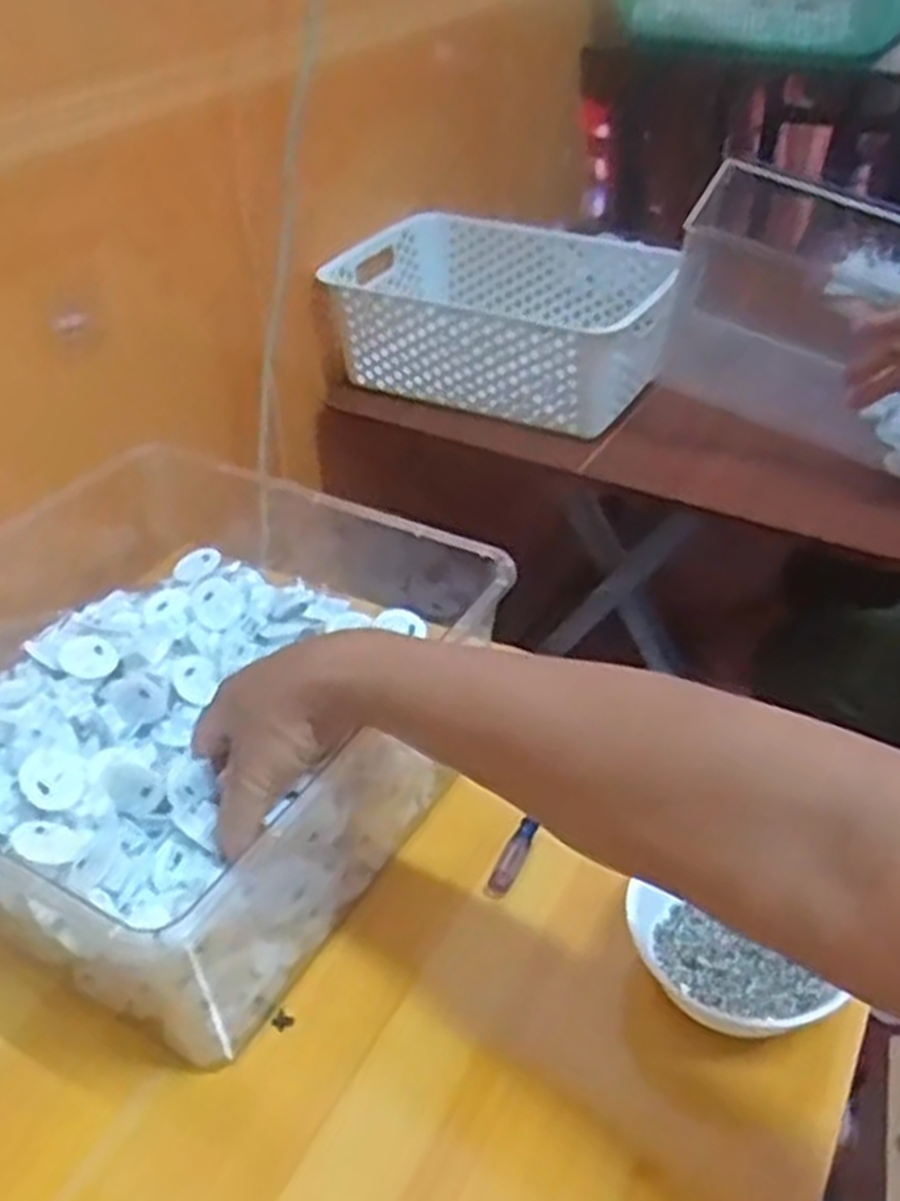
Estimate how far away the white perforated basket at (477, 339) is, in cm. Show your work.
Edge pixels: (316, 280), (663, 348)
True size: about 33.9 cm
Size in the image = sqrt((663 - 316)^2 + (348 - 280)^2) = 354 px
Focal length: about 1030 px
Distance = focal length * true size / size in the image = 1030 * 33.9 / 354 = 98.6 cm
